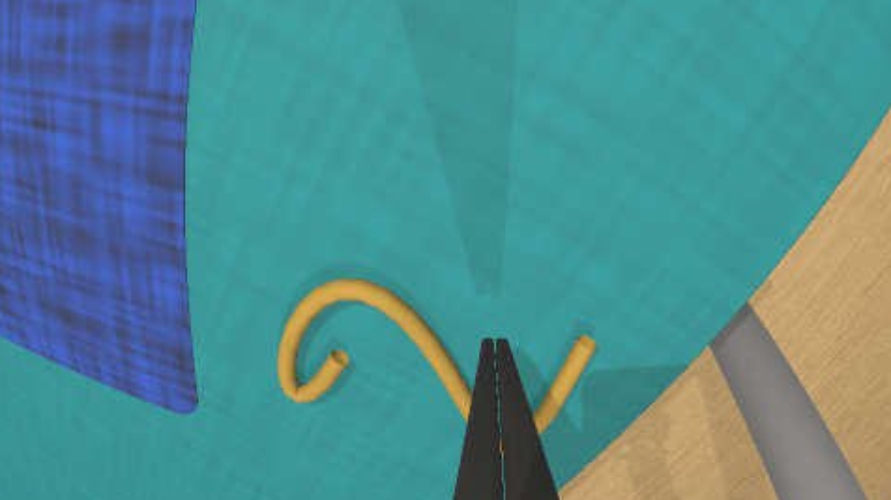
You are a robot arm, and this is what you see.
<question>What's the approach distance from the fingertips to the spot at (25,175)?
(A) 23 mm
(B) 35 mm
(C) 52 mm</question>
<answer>(A)</answer>
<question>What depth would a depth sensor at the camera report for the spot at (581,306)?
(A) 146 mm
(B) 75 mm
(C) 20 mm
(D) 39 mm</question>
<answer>(A)</answer>
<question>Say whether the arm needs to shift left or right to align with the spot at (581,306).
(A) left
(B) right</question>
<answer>(B)</answer>
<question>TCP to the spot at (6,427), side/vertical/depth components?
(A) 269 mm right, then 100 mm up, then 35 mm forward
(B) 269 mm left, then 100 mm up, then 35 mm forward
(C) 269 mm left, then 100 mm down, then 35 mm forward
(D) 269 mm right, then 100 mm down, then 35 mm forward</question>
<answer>(C)</answer>
